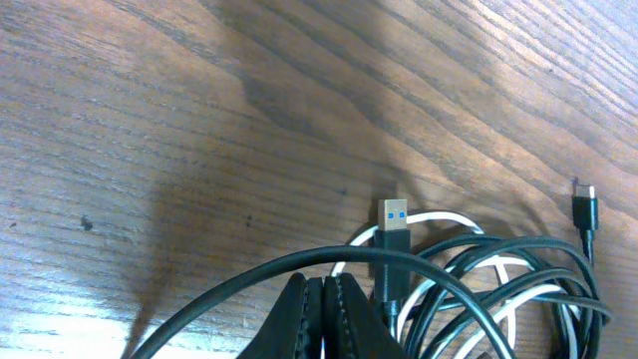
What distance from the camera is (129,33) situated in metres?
0.101

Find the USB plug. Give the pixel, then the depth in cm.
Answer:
[392,228], 13.2 cm

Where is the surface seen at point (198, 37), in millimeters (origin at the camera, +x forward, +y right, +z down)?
(109, -41, -48)

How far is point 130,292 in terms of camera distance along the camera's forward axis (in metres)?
0.103

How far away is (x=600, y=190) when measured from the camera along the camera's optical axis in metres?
0.196

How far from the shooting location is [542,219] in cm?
17.6

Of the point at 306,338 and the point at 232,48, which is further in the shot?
the point at 232,48

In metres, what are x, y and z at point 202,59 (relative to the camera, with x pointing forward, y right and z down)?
(0.109, -0.040, -0.041)

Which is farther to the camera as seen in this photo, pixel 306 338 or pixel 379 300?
pixel 379 300

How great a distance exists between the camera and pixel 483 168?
159mm

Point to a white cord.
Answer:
[438,215]

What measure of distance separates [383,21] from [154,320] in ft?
0.465

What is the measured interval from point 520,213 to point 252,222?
14.0 centimetres

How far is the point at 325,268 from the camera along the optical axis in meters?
0.128

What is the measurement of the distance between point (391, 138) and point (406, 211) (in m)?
0.032

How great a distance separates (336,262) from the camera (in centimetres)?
12.3

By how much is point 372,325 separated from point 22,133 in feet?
0.355

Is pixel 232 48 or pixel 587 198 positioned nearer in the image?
pixel 232 48

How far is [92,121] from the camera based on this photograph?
0.098 meters
